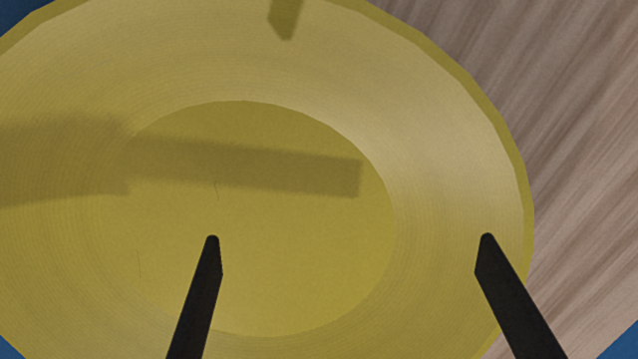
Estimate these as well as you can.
Under 30 centimetres from the camera, the plate located at (259, 159)? Return a boolean.
true
Need the farther of the spot at pixel (361, 56) and the spot at pixel (401, 196) from the camera.
the spot at pixel (401, 196)
Depth check: which is nearer the camera, the spot at pixel (97, 163) or the spot at pixel (86, 340)?
the spot at pixel (97, 163)
In this picture, how far from the camera is the spot at pixel (229, 120)? A rough figure will do. Don't use digits.
fifteen centimetres
